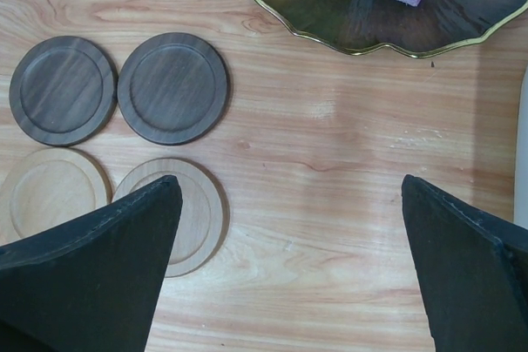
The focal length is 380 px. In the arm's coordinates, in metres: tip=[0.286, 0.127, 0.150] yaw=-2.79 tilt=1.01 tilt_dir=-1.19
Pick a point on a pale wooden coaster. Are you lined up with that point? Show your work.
Pale wooden coaster: at (55, 188)
Where the gripper would land if lowered straight down: (295, 187)
Error right in the picture ≈ -0.191 m
Error up in the picture ≈ 0.000 m
Picture right, in the arm's axes = (cos(yaw), sin(yaw)) = (cos(-2.79), sin(-2.79)) = (-0.939, -0.344)
Picture up, in the arm's axes = (-sin(yaw), cos(yaw)) = (0.344, -0.939)
Move = error right × picture right + error up × picture up = -0.191 × (-0.939, -0.344) + 0.000 × (0.344, -0.939) = (0.179, 0.066) m
Goal = tip + move = (0.286, 0.127) + (0.179, 0.066) = (0.465, 0.193) m
Length of the move = √(0.179² + 0.066²) = 0.191 m
Lined up (within 0.02 m)? 0.191 ≥ 0.02, so no
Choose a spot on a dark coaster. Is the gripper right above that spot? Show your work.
Dark coaster: at (63, 82)
Where the gripper would land if lowered straight down: (295, 187)
Error right in the picture ≈ -0.186 m
Error up in the picture ≈ 0.084 m
Picture right, in the arm's axes = (cos(yaw), sin(yaw)) = (cos(-2.79), sin(-2.79)) = (-0.939, -0.344)
Picture up, in the arm's axes = (-sin(yaw), cos(yaw)) = (0.344, -0.939)
Move = error right × picture right + error up × picture up = -0.186 × (-0.939, -0.344) + 0.084 × (0.344, -0.939) = (0.204, -0.015) m
Goal = tip + move = (0.286, 0.127) + (0.204, -0.015) = (0.490, 0.112) m
Length of the move = √(0.204² + (-0.015)²) = 0.205 m
Lined up (within 0.02 m)? 0.205 ≥ 0.02, so no
